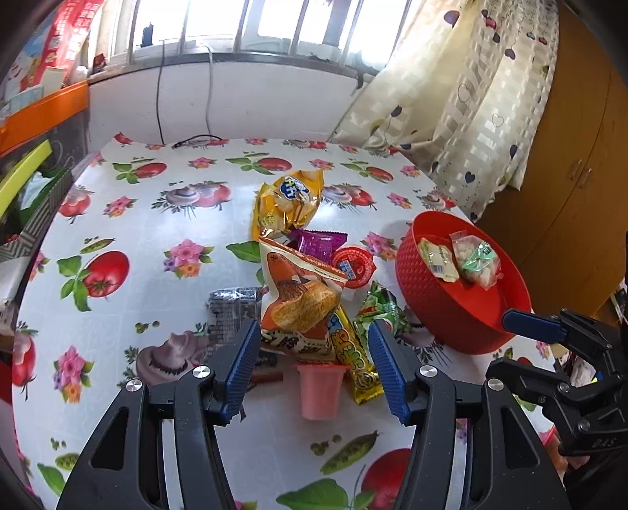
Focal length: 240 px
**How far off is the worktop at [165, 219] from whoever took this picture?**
Looks like 0.269 meters.

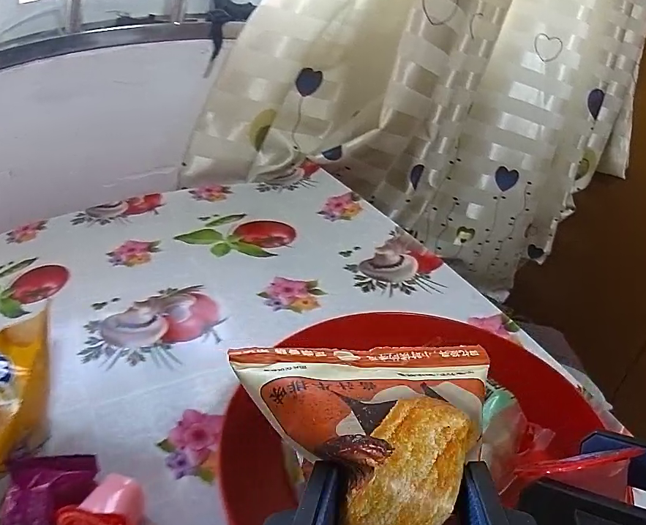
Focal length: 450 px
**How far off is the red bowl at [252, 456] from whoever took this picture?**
Looks like 0.210 meters.

